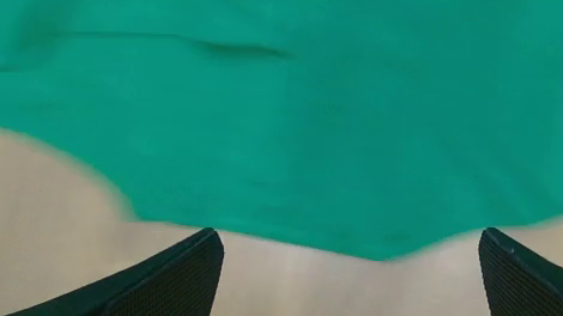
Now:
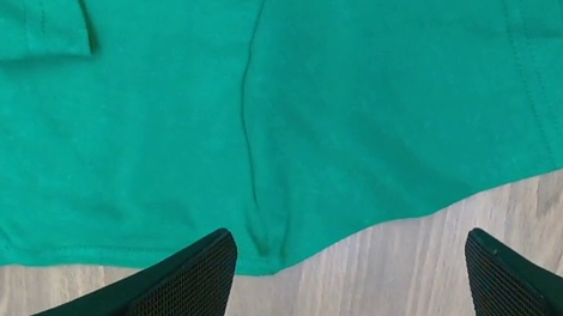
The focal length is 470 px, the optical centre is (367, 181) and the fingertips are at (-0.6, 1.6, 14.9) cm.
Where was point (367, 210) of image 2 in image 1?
[480, 215]
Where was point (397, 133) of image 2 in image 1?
[518, 155]
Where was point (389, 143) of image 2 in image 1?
[511, 162]
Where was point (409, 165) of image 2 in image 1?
[522, 182]
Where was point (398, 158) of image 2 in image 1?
[514, 175]
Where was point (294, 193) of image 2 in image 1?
[423, 192]
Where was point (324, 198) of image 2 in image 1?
[447, 200]
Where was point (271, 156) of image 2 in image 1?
[414, 159]
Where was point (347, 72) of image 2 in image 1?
[495, 103]
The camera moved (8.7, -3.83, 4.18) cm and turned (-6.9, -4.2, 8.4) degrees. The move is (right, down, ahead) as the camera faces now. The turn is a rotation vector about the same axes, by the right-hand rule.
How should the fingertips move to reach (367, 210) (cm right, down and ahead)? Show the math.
In image 1: (480, 215)
Lens distortion: small
With the camera's turn undone = (480, 215) rotated by (6.9, 4.2, -8.4) degrees = (517, 139)
Disparity in x = 517 − 367 = 150 px
Pixels from centre = 517 − 367 = 150 px
Depth = (focal length × move right − pixels from centre × move ahead) ÷ disparity = (470 × 8.7 − 150 × 4.18) ÷ 150 = (4089 − 627) ÷ 150 = 3462 ÷ 150 = 23.1 cm
Right of the camera = (x − centre x) × depth ÷ focal length = (367 − 367) × 23.1 ÷ 470 = 0.0 cm
Down from the camera = (y − centre y) × depth ÷ focal length = (210 − 181) × 23.1 ÷ 470 = 1.4 cm
Offset = (right, down, depth) − fingertips = (0.0, 1.4, 23.1) − (-0.6, 1.6, 14.9) = (0.6, -0.2, 8.2) cm
Between the fingers? no
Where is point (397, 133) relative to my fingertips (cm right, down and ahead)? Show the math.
In image 1: (518, 155)
Lens distortion: small
With the camera's turn undone = (518, 155) rotated by (6.9, 4.2, -8.4) degrees = (550, 71)
Disparity in x = 550 − 397 = 153 px
Pixels from centre = 550 − 367 = 183 px
Depth = (focal length × move right − pixels from centre × move ahead) ÷ disparity = (470 × 8.7 − 183 × 4.18) ÷ 153 = (4089 − 764.94) ÷ 153 = 3324.06 ÷ 153 = 21.7 cm
Right of the camera = (x − centre x) × depth ÷ focal length = (397 − 367) × 21.7 ÷ 470 = 1.4 cm
Down from the camera = (y − centre y) × depth ÷ focal length = (133 − 181) × 21.7 ÷ 470 = -2.2 cm
Offset = (right, down, depth) − fingertips = (1.4, -2.2, 21.7) − (-0.6, 1.6, 14.9) = (2.0, -3.8, 6.8) cm
Between the fingers? no
